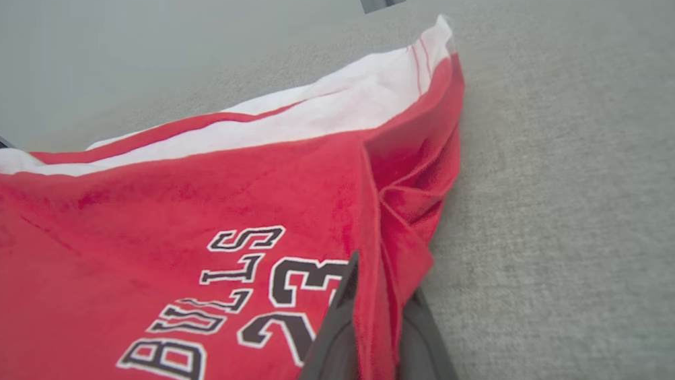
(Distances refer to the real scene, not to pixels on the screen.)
* **distance between pixel (542, 51) and pixel (671, 281):** 115 mm.
* **distance from camera to pixel (593, 87):** 117 mm.
* **depth at pixel (671, 281):** 66 mm.
* **camera depth of pixel (542, 51):** 144 mm.
* **Distance (pixel (620, 66), pixel (552, 16)):** 58 mm.
